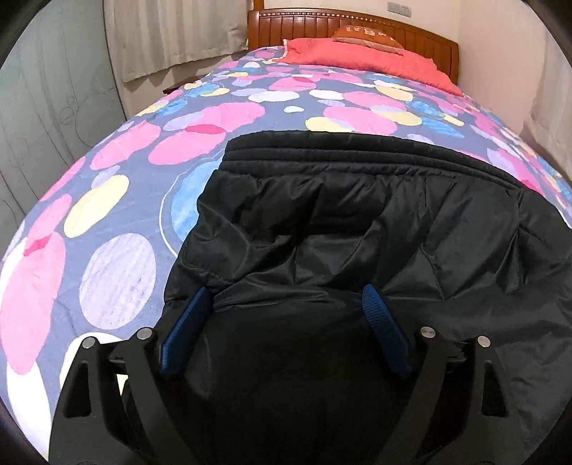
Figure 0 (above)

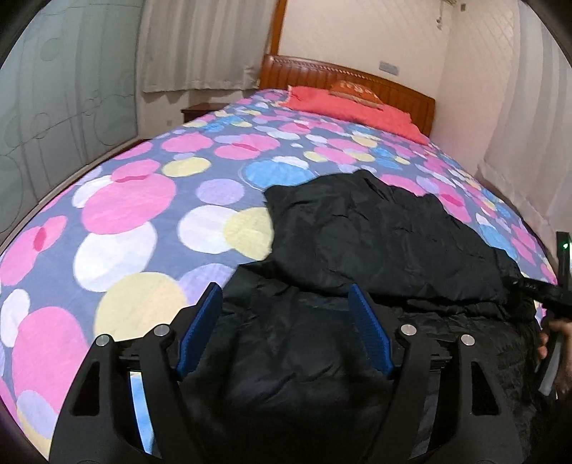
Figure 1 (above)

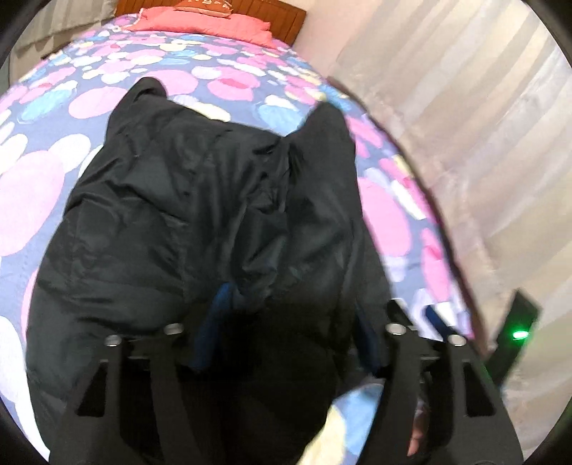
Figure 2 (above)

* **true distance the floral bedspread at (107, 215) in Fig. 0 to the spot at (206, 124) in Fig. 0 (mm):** 206
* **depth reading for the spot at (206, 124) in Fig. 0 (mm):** 293
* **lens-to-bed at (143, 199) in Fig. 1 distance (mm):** 277
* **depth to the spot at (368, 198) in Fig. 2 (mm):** 387
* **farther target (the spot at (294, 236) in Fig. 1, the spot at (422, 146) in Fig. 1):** spot at (422, 146) in Fig. 1
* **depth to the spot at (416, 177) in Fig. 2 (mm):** 570
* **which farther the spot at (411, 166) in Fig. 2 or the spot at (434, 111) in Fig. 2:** spot at (411, 166) in Fig. 2
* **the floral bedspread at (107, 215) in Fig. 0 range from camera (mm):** 159
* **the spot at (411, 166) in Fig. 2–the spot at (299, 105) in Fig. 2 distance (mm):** 387
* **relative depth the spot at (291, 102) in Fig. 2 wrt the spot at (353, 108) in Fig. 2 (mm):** -193
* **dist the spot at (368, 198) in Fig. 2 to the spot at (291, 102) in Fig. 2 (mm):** 333
